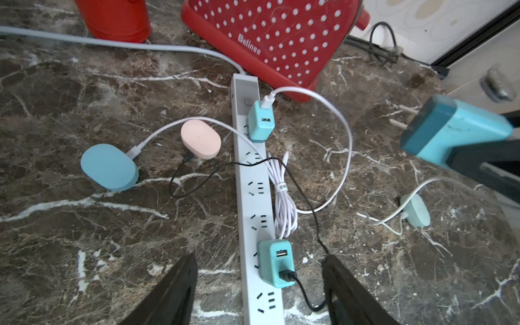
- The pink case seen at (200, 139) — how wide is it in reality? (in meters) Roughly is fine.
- About 0.04 m, judging by the image.
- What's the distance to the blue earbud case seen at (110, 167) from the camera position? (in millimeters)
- Close to 212 mm.
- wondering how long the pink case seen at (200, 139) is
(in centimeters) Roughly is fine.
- It's about 6 cm long.
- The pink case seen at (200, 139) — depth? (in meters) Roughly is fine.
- Around 0.26 m.
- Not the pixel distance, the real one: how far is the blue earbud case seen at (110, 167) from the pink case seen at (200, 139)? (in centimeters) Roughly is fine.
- Roughly 11 cm.
